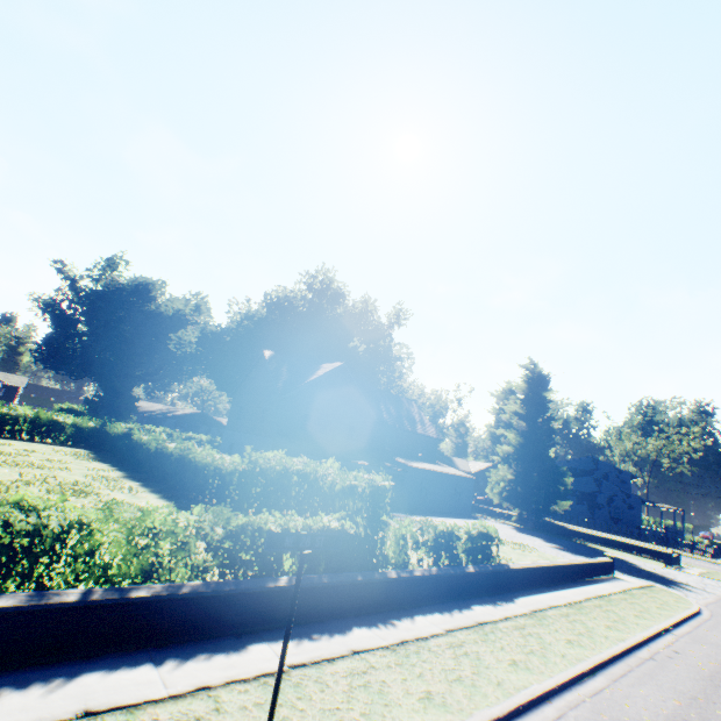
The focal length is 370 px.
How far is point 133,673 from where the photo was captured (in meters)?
4.90

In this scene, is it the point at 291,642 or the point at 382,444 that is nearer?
the point at 291,642

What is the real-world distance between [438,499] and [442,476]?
205 centimetres

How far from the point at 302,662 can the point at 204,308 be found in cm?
6526

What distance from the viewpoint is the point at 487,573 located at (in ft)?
38.1

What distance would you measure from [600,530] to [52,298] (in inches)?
3296

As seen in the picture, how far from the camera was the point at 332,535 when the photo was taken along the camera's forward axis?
4243 mm

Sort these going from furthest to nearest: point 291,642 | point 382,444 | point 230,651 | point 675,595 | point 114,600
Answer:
point 382,444, point 675,595, point 291,642, point 230,651, point 114,600

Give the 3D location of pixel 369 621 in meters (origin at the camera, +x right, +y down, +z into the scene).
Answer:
(0.18, 5.55, 7.87)

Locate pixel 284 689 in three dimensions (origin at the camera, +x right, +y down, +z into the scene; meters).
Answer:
(-1.07, 4.60, 5.18)

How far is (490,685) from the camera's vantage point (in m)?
6.30

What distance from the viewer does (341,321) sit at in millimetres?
51518

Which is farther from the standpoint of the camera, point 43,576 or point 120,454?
point 120,454

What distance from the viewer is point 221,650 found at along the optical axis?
5806 millimetres

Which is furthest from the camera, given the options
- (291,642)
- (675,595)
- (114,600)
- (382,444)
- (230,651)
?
(382,444)

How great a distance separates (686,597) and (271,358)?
3025cm

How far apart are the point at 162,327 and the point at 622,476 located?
76.6 meters

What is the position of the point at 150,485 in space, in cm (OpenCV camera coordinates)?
(-1089, 652, 1918)

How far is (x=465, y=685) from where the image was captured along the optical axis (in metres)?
6.15

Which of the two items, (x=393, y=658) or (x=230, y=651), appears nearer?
(x=230, y=651)

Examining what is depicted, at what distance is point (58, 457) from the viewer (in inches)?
889

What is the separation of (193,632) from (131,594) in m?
1.27

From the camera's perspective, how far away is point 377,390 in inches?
1690
